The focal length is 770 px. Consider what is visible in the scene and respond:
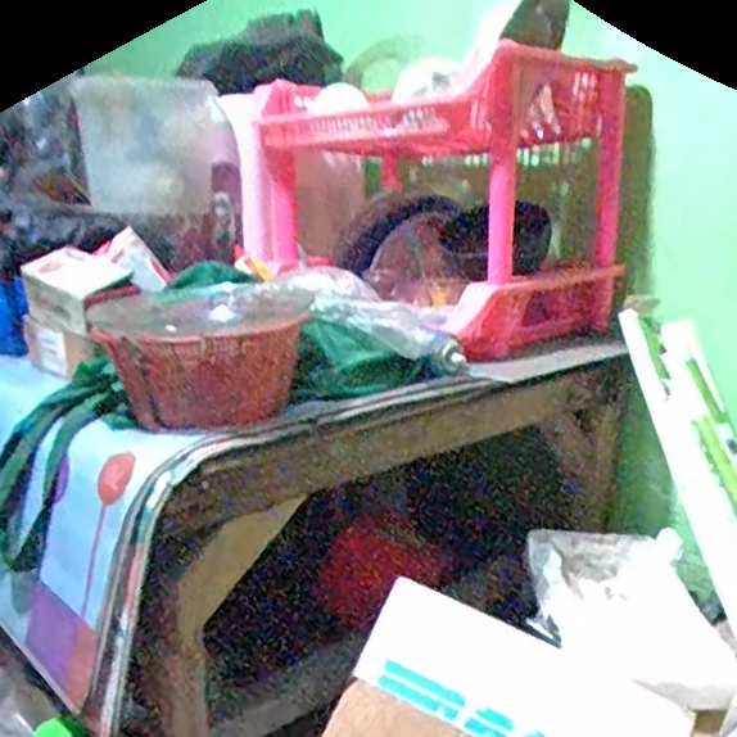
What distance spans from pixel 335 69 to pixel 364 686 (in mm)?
977

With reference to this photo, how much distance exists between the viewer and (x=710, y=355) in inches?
39.46

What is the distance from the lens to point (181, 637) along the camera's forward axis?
0.72 meters

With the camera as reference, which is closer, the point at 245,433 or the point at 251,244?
the point at 245,433

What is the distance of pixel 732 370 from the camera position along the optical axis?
1.00 m

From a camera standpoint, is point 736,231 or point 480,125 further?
point 736,231

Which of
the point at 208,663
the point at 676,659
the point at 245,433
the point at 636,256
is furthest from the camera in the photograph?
the point at 636,256

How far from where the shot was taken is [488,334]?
92.2cm

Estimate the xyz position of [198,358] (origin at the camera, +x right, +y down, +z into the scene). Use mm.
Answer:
(-146, -8, 663)

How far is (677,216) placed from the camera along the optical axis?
99.7 cm

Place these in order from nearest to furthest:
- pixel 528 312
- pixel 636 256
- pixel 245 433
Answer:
pixel 245 433
pixel 528 312
pixel 636 256

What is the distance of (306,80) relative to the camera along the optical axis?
1216 mm

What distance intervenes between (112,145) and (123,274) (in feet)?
0.78

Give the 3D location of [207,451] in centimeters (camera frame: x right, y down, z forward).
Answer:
(-13.6, 7.0, 65.0)

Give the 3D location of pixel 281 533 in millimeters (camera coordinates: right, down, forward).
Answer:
(-86, 164, 766)

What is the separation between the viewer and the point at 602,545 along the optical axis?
102.0cm

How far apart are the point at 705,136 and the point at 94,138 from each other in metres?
0.78

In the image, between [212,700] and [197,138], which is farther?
[197,138]

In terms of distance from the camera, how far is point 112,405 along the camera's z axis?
2.543ft

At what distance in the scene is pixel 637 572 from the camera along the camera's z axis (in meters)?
1.00

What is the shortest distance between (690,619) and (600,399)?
0.30m

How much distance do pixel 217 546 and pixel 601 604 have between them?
48.6cm

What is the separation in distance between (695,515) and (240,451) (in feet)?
1.84
